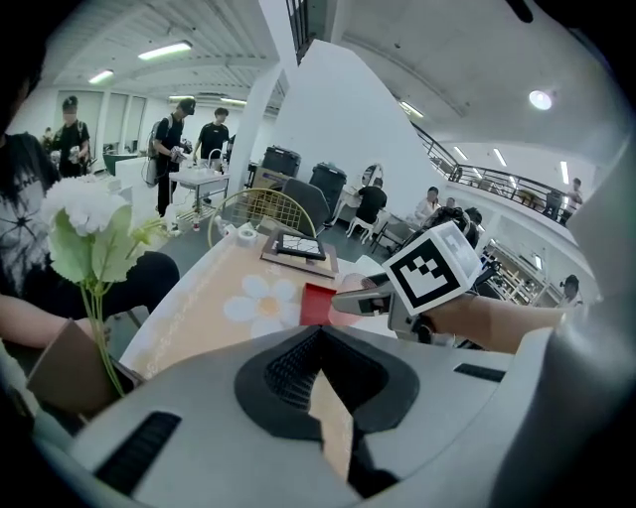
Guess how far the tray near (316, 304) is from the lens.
35.1 cm

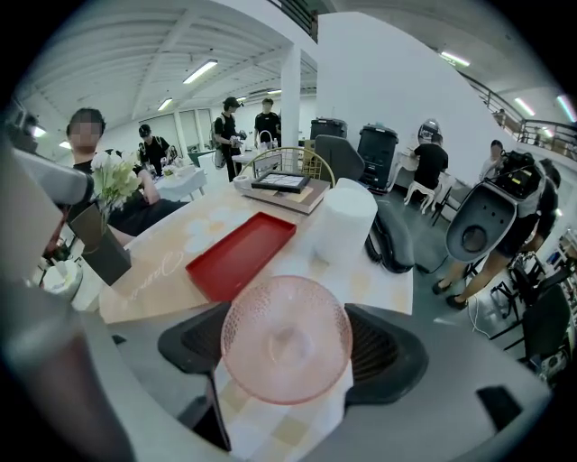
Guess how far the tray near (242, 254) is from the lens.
23.2 cm

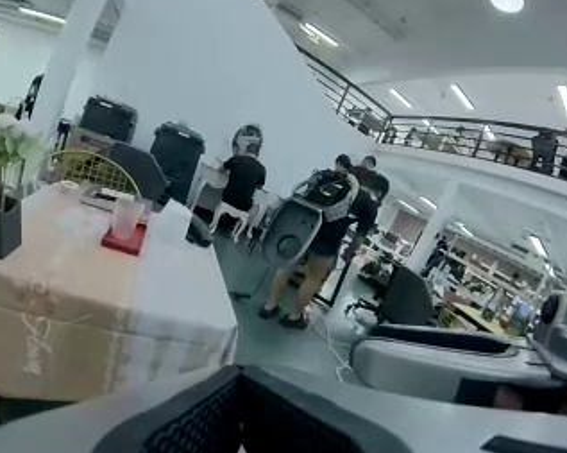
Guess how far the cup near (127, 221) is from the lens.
64.9 cm

